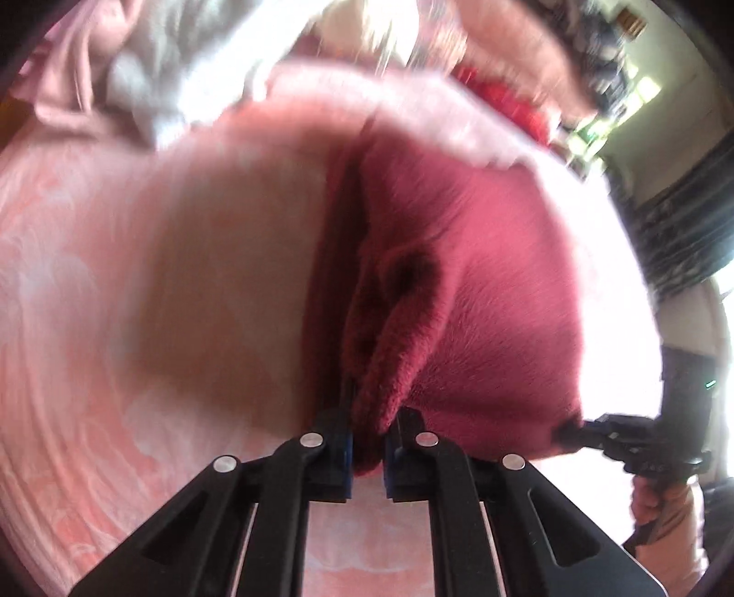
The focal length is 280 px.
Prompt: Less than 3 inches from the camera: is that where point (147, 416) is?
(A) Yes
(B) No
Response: (B) No

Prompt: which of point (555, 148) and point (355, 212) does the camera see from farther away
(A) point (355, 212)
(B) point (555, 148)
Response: (B) point (555, 148)

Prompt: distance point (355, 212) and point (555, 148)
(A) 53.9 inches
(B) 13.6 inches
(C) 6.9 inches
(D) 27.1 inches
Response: (D) 27.1 inches

